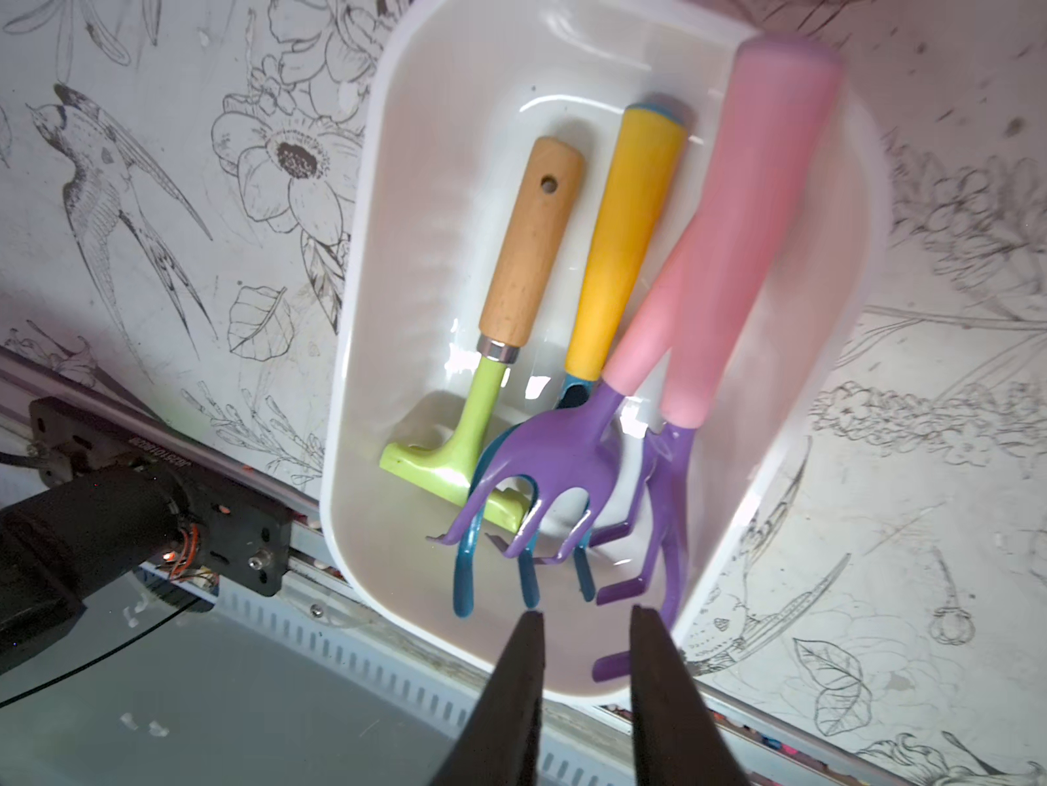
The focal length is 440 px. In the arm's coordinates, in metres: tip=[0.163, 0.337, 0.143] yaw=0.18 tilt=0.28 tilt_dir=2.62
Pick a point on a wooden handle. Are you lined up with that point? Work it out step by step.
Wooden handle: pixel (557, 165)
Spot straight below the gripper: (648, 417)
Gap right in the picture ≈ -0.038 m
Gap up in the picture ≈ 0.104 m
Picture right, in the arm's axes = (cos(yaw), sin(yaw)) = (cos(0.18), sin(0.18)) = (0.984, 0.179)
Picture up, in the arm's axes = (-sin(yaw), cos(yaw)) = (-0.179, 0.984)
Move = gap right × picture right + gap up × picture up = -0.038 × (0.984, 0.179) + 0.104 × (-0.179, 0.984) = (-0.056, 0.096) m
New position = tip + move = (0.163, 0.337) + (-0.056, 0.096) = (0.107, 0.433) m
Length of the move = √((-0.056)² + 0.096²) = 0.111 m
Lined up (within 0.02 m)? 0.111 ≥ 0.02, so no
